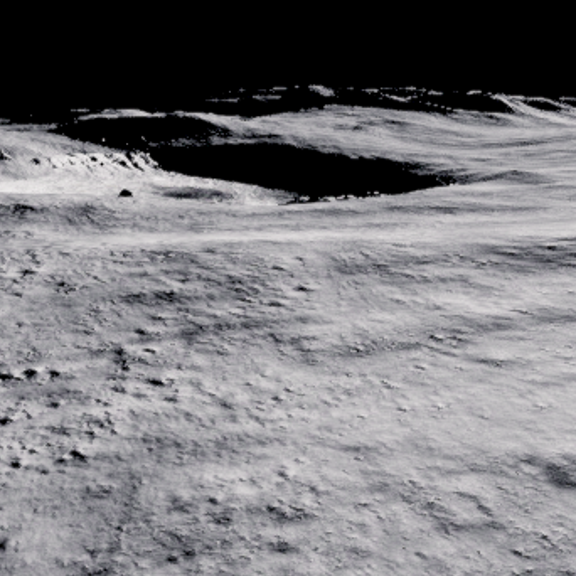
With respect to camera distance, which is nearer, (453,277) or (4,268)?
(453,277)

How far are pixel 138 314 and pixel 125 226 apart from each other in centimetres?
5046

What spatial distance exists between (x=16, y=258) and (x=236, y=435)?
34.1 metres

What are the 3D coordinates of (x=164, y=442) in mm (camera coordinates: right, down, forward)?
(-3596, 4719, 17283)

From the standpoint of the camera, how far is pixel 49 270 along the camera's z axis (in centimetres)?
4080

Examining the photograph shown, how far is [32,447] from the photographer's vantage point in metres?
18.4

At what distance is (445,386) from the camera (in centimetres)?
1790

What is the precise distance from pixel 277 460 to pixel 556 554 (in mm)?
7683

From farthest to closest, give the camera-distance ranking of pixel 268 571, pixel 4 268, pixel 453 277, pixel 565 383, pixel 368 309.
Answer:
pixel 4 268 > pixel 453 277 > pixel 368 309 > pixel 565 383 > pixel 268 571

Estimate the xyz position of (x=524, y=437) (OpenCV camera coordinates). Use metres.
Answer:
(6.37, 4.04, 13.53)

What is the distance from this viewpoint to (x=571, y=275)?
31.5 metres

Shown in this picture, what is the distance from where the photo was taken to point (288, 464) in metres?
14.5

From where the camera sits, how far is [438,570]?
31.2 feet

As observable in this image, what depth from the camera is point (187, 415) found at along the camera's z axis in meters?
18.9

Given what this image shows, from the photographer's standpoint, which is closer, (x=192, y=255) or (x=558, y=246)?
(x=558, y=246)

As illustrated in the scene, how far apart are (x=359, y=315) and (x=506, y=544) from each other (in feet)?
60.2

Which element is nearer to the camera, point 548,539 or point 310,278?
point 548,539

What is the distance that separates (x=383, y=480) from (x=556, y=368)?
904cm

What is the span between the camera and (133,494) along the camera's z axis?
47.7 ft

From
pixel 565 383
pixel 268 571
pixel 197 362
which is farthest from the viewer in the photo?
pixel 197 362

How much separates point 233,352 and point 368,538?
46.9 ft

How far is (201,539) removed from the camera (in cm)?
1204

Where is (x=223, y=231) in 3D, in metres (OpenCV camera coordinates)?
(-7.14, -6.60, 66.86)
